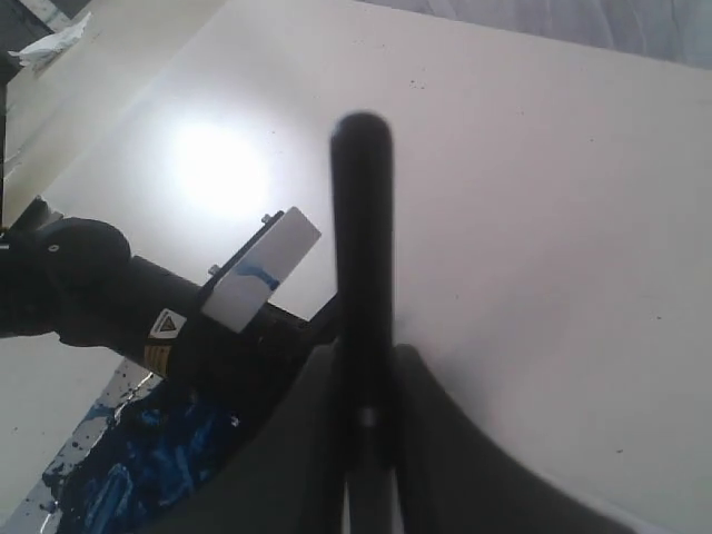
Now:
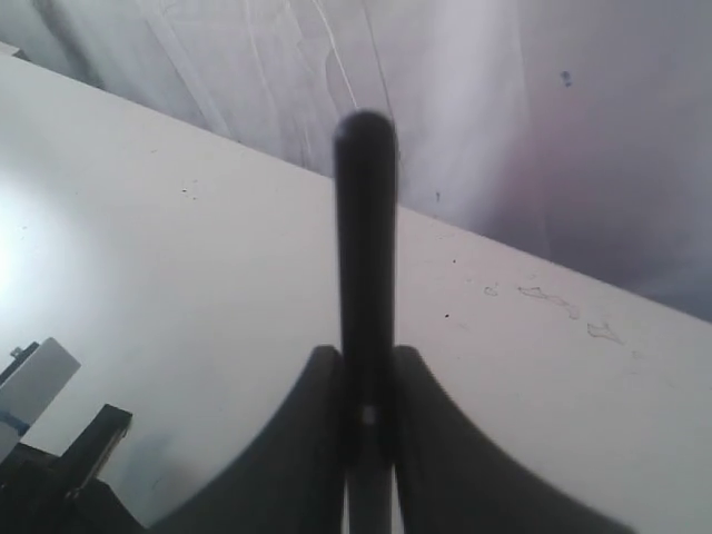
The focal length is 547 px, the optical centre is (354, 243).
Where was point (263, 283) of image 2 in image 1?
[498, 167]
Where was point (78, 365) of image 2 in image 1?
[319, 234]
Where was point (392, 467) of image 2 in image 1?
on the gripper
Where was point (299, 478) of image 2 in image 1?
on the gripper
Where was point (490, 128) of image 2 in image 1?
out of view
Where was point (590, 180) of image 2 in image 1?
out of view
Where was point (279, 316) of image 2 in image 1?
[518, 201]
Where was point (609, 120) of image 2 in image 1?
out of view
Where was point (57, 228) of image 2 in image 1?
[299, 130]
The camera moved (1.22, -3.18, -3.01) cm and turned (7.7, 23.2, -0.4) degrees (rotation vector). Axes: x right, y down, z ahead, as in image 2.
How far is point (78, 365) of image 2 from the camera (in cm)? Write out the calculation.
Match in image 1: (319, 234)
Lens distortion: small
Without the rotation = (319, 234) rotated by (-7.7, -23.2, 0.4) degrees = (75, 311)
Disparity in y = 311 − 365 = -54 px
Pixels from centre = 311 − 243 = 68 px
Depth = (focal length × move down − pixels from centre × move ahead) / disparity = (547 × (-3.18) − 68 × (-3.01)) / (-54) = (-1739.46 − (-204.68)) / (-54) = -1534.78 / (-54) = 28.4 cm
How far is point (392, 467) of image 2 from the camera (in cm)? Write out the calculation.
Match in image 1: it moves with the camera, so can't triangulate
Depth by eye ≈ 10.7 cm
